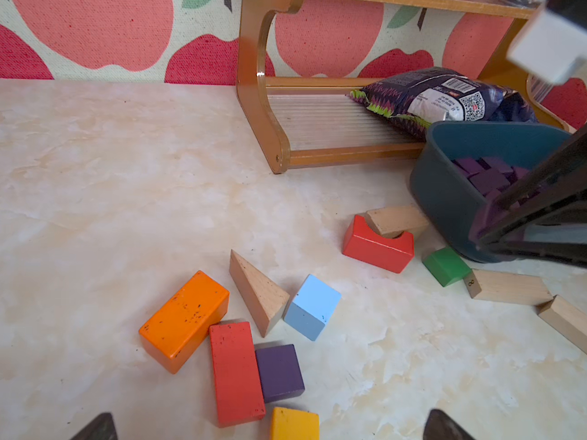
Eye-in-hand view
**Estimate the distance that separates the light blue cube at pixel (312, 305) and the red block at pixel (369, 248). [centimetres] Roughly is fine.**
about 9 cm

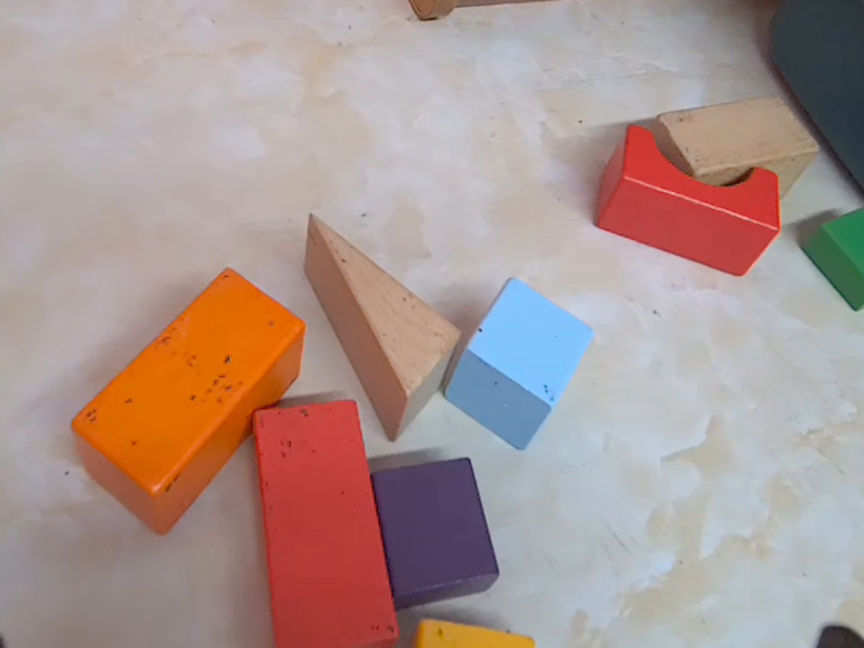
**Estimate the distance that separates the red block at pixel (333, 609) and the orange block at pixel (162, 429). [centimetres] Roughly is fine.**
about 6 cm

